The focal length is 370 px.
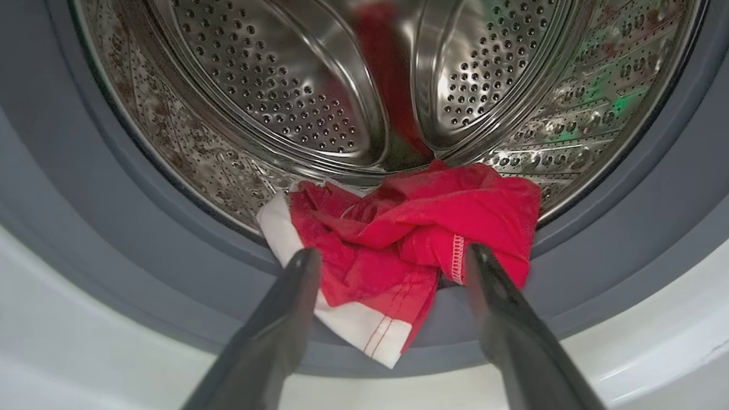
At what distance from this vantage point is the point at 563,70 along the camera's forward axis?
1.290 feet

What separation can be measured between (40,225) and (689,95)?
280 mm

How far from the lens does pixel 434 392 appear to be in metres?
0.246

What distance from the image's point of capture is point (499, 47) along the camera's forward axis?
0.410m

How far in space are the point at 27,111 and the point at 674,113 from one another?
0.886 ft

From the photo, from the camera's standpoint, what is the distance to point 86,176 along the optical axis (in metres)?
0.144

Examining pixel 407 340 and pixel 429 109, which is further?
pixel 429 109

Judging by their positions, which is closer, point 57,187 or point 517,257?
point 57,187

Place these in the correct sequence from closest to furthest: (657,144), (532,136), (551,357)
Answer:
1. (551,357)
2. (657,144)
3. (532,136)

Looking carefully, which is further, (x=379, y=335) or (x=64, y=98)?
(x=379, y=335)

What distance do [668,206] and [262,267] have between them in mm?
224

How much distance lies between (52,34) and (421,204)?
18.5 cm

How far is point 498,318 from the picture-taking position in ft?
0.247

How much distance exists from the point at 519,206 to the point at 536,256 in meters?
0.036

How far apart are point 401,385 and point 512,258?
0.351 feet

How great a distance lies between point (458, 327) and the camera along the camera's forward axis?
0.720ft

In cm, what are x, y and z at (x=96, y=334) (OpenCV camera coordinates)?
(-11.9, 5.8, 17.7)

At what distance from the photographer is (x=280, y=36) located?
40.7 cm

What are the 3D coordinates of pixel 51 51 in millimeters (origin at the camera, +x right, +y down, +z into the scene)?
(-105, -52, 130)

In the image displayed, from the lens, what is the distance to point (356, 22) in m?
0.392

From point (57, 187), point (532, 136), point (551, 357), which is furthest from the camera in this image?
point (532, 136)

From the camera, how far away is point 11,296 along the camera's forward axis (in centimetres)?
15.7

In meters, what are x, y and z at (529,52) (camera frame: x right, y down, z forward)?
(0.193, -0.178, 0.413)
